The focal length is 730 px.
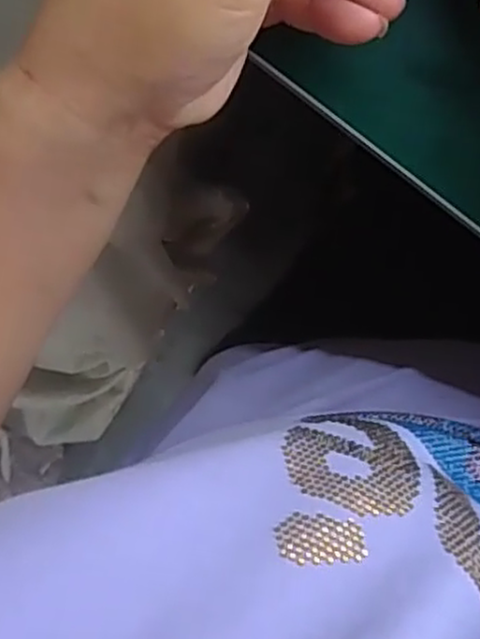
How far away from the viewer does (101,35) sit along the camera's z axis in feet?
0.626

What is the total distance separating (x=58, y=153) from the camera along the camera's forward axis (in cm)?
21.5

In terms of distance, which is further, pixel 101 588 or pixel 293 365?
pixel 293 365

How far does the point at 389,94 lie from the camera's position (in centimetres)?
27.0

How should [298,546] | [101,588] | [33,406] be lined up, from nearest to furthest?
1. [101,588]
2. [298,546]
3. [33,406]

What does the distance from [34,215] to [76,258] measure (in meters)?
0.037

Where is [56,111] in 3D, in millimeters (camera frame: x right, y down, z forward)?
(-52, -59, 207)

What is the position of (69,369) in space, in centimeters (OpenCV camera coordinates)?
(-18.2, 5.2, 80.1)

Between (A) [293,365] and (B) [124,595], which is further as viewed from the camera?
(A) [293,365]

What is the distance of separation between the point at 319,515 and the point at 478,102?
168 mm

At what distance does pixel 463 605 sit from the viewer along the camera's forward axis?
19.2cm

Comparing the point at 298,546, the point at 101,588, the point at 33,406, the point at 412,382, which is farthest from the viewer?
the point at 33,406

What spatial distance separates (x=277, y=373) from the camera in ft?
1.311

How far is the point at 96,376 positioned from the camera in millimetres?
800

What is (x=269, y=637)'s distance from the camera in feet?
0.572

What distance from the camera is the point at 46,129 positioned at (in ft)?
0.690

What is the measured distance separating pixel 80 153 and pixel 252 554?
0.123 metres

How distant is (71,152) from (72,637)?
0.129m

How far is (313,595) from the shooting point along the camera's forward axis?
0.184 m

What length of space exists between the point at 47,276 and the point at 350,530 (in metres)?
0.133

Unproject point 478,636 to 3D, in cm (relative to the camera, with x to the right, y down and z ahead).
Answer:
(5.9, 7.8, 18.5)

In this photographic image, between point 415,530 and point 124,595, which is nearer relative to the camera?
point 124,595

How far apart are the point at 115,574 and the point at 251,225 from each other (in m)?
0.649
